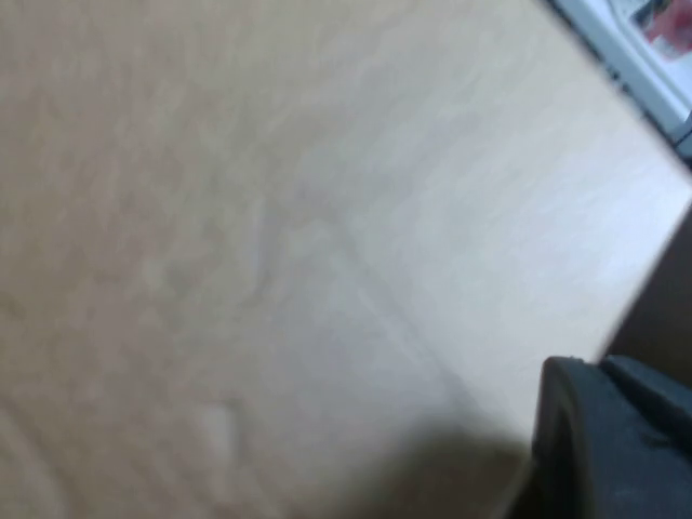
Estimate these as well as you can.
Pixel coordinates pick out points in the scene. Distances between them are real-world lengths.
From the point at (622, 450) to the point at (562, 463) it is 2.1 cm.
From the point at (567, 366) to the point at (549, 429) it is 1.1 cm.
From the point at (644, 427) to the point at (622, 382) it is 1.4 cm.
Measured from the camera, the point at (576, 441) is 8.7 cm away.
Of the pair the point at (567, 366) and the point at (622, 450), the one farther out is the point at (567, 366).
Along the camera's viewing axis, the point at (622, 382) is 10.3 cm out.
As far as I can tell, the point at (562, 463) is 10.2 cm from the camera.
